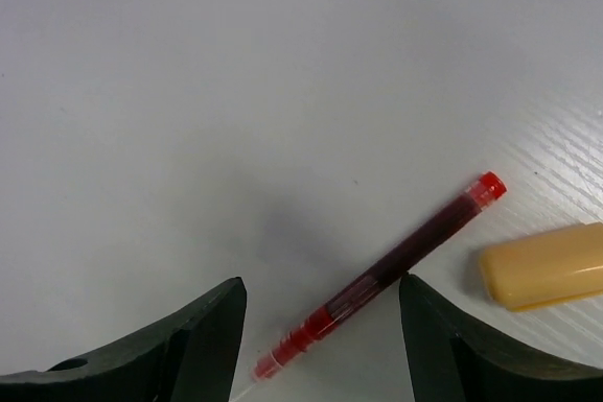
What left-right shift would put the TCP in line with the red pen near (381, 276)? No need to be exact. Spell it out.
Right two centimetres
